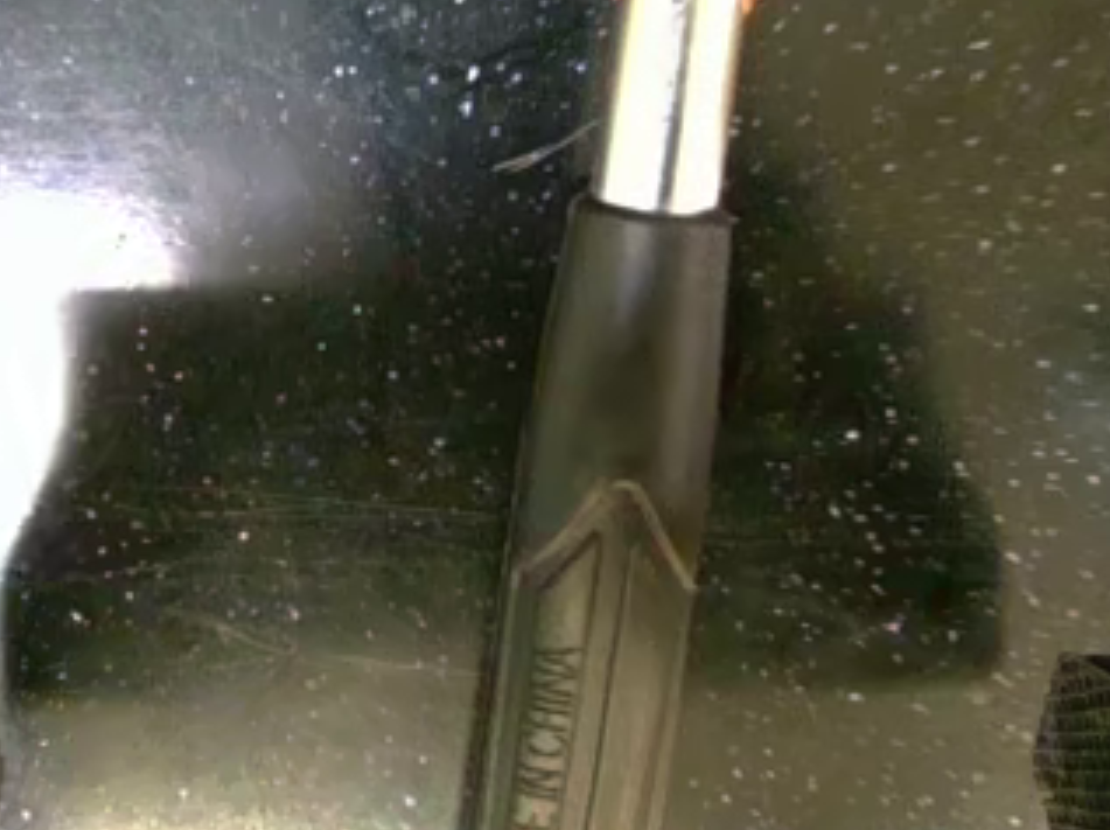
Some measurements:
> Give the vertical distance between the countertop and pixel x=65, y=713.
0mm
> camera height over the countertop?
95mm
